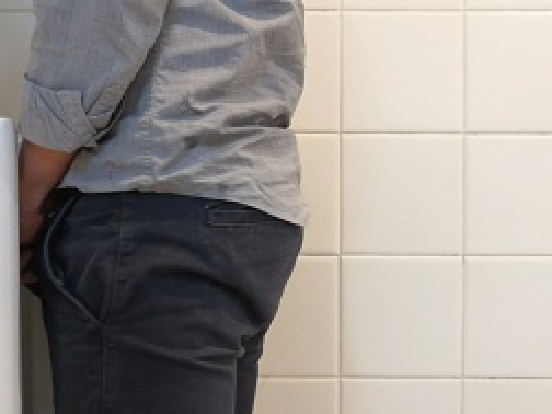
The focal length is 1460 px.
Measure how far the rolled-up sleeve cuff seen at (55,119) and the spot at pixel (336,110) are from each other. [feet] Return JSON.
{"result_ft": 2.3}
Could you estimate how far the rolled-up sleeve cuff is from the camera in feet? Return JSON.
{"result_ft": 5.1}
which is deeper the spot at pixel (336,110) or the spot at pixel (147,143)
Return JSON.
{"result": "spot at pixel (336,110)"}
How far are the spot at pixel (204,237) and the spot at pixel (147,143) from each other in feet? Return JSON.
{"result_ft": 0.4}
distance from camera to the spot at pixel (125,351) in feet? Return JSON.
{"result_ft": 5.0}
